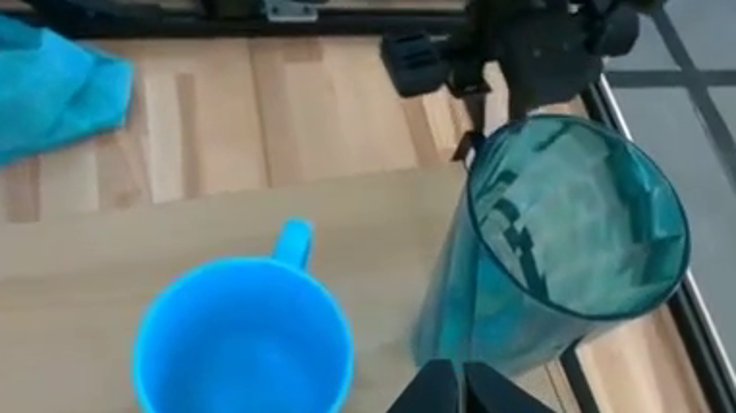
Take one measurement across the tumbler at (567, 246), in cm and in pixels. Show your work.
Actual size ≈ 10.8 cm
Edge pixels: (527, 369), (608, 127)
Size in pixels = √((608 − 527)² + (369 − 127)²) = 255 px
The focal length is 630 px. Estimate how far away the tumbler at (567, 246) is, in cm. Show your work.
Distance from the camera = focal length × actual size ÷ size in pixels = 630 × 10.8 ÷ 255 = 26.7 cm
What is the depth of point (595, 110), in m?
0.676
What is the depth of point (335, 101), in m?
0.614
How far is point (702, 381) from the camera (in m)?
0.566
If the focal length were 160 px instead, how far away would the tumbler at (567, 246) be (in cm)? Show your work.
Distance from the camera = focal length × actual size ÷ size in pixels = 160 × 10.8 ÷ 255 = 6.8 cm
